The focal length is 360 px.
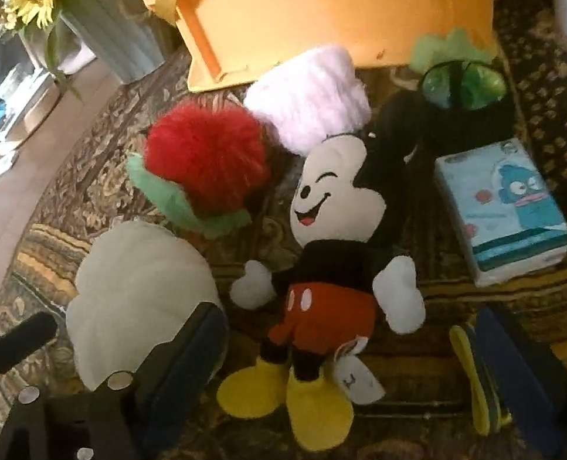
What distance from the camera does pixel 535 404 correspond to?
0.197 feet

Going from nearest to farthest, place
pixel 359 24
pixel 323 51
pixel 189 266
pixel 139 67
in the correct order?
1. pixel 189 266
2. pixel 323 51
3. pixel 359 24
4. pixel 139 67

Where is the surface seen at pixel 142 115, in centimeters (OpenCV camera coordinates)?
(-16.3, -12.3, 37.0)

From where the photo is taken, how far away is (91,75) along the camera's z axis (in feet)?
1.81

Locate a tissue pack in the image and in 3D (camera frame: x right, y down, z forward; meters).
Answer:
(503,213), at (0.104, -0.007, 0.149)

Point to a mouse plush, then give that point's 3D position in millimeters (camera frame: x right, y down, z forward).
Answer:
(338, 247), at (24, 8, 156)

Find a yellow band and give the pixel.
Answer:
[473, 377]

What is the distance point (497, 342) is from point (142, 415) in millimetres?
92

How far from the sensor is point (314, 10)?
248 millimetres

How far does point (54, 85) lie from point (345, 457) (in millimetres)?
735

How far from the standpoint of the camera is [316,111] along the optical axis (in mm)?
196

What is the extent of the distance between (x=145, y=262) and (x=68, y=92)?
589 mm

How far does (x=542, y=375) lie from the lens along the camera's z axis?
6.2 centimetres

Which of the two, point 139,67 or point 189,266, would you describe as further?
point 139,67

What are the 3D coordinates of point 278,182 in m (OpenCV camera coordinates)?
(-0.004, -0.032, 0.245)

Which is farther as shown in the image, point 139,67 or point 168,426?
point 139,67

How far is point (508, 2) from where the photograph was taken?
0.949 feet

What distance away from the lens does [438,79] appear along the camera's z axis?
0.17 meters

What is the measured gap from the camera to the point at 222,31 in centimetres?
28.4

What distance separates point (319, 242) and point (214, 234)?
0.09 m
